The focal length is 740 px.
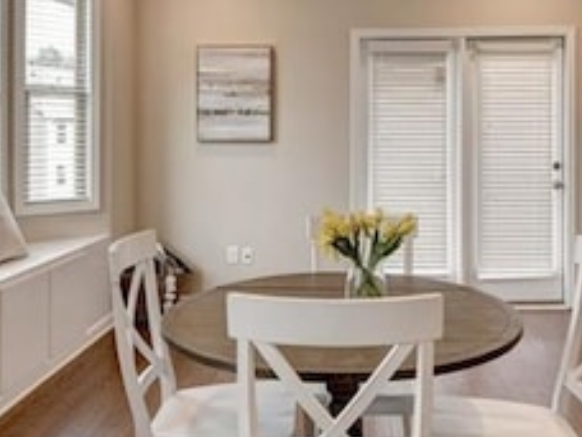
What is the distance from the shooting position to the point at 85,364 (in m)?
4.16

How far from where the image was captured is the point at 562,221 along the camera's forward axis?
16.6 feet

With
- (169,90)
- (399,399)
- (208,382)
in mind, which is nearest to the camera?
(399,399)

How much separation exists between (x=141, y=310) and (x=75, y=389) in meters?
1.47

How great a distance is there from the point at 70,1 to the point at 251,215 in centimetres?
184

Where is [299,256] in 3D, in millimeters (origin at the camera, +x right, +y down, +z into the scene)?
(72, 241, 5212)

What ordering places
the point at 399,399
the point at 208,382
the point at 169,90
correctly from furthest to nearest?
the point at 169,90, the point at 208,382, the point at 399,399

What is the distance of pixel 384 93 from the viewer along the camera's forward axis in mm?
5095

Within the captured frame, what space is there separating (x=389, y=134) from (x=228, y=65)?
48.0 inches

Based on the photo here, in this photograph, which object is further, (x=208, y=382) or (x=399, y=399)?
(x=208, y=382)

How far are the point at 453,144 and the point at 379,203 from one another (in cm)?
66

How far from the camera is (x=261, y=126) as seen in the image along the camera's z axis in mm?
5067

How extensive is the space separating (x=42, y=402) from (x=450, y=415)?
216 centimetres

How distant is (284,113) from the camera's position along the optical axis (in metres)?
5.08

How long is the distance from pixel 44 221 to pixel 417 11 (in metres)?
2.78

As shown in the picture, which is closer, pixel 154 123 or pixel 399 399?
pixel 399 399

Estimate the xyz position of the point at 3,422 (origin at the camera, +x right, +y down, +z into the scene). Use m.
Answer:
(-1.25, 0.87, 3.41)

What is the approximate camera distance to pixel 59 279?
403 cm

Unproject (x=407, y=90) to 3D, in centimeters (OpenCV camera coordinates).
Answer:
(82, -91, 509)

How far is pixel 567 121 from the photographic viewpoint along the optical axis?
4.94 m

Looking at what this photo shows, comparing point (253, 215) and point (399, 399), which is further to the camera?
point (253, 215)

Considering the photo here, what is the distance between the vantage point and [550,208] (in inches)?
201

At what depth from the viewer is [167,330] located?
216cm
